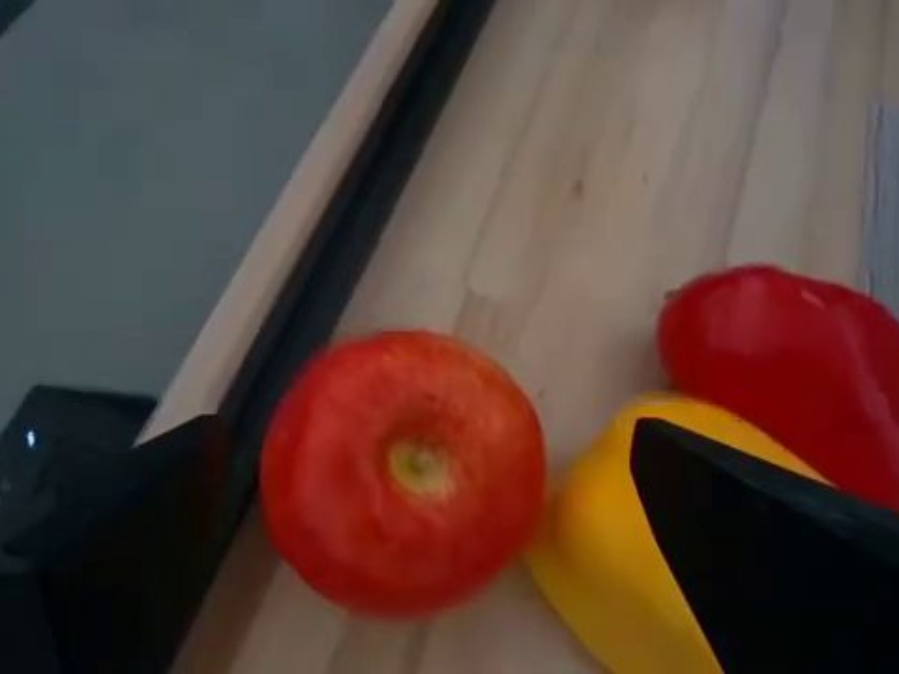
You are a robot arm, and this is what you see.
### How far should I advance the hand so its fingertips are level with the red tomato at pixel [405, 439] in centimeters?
2.1 centimetres

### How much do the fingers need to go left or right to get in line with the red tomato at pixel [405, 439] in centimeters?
left by 0.6 centimetres

